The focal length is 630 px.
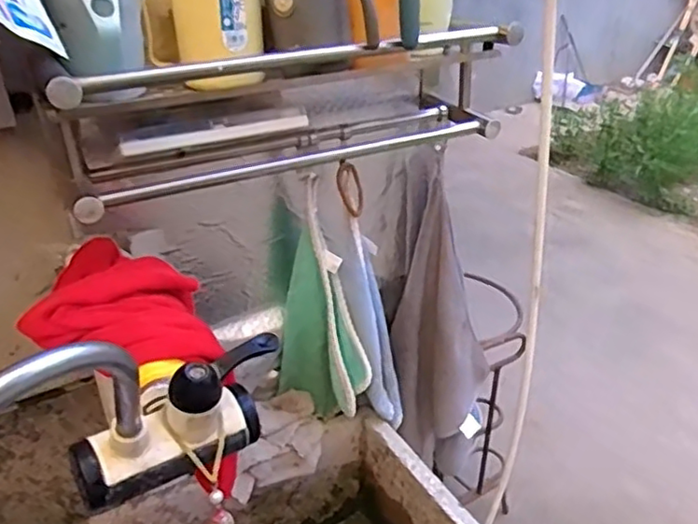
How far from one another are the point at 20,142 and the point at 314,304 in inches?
15.36

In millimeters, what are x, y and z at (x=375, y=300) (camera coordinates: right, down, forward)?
(37, 53, 853)

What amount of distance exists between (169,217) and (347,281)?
23.9 cm

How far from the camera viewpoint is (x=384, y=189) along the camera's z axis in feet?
2.910

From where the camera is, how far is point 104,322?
22.17 inches

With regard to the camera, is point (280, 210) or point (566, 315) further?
point (566, 315)

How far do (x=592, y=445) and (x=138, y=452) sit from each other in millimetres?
1858

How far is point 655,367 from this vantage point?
249.0cm

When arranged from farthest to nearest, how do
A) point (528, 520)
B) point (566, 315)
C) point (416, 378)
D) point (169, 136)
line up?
point (566, 315)
point (528, 520)
point (416, 378)
point (169, 136)

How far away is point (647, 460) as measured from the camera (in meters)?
2.032

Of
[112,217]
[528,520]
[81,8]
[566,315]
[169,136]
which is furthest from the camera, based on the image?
[566,315]

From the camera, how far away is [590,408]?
7.126ft

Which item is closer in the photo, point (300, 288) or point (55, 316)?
point (55, 316)

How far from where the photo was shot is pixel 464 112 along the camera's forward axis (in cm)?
80.4

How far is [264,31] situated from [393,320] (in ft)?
1.627

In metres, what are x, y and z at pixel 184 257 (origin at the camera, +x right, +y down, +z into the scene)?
(-0.199, -0.005, 0.771)

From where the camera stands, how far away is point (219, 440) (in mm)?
539

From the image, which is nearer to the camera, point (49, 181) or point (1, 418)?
point (49, 181)

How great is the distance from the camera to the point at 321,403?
93.5 centimetres

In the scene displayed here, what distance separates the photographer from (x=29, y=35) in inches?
16.76

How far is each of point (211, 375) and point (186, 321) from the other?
0.119 m

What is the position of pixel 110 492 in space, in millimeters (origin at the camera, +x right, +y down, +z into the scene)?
(-185, 180, 492)

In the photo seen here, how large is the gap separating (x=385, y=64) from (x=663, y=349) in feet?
7.852
